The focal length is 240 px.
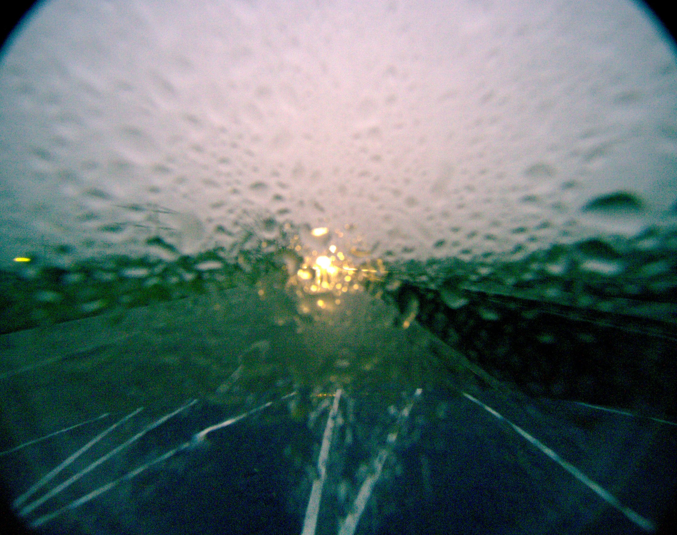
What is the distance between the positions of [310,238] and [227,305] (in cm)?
5303

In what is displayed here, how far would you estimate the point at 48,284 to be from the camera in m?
38.6

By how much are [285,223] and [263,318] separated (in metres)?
49.2

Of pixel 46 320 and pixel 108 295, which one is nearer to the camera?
pixel 46 320

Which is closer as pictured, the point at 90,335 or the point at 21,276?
the point at 90,335

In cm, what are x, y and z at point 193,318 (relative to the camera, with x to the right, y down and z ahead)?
(-543, 179, 880)

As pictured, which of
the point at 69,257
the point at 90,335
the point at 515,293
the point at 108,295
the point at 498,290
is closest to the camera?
the point at 515,293

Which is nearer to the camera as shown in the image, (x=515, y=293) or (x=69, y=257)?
(x=515, y=293)

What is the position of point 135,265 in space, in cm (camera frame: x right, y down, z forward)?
(-4923, -122, 5734)

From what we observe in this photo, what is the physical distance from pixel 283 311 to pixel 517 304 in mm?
10356

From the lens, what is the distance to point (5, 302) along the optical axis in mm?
21342

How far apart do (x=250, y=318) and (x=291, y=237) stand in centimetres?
4570

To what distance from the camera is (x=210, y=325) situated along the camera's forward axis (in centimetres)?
731

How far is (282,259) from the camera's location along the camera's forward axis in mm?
71858

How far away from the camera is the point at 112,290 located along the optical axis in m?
31.2

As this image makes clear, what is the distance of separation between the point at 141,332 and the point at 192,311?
3330mm

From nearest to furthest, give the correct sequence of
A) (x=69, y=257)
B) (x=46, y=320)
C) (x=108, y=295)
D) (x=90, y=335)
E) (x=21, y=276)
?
(x=90, y=335), (x=46, y=320), (x=108, y=295), (x=21, y=276), (x=69, y=257)

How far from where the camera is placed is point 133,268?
55780 mm

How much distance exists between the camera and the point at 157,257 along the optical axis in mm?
56728

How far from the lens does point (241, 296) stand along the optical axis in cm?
1551

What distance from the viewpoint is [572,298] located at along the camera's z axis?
11.2ft

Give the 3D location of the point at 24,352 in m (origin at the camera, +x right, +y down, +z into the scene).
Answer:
(-7.41, 1.94, 5.59)

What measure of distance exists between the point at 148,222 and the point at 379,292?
6568 cm
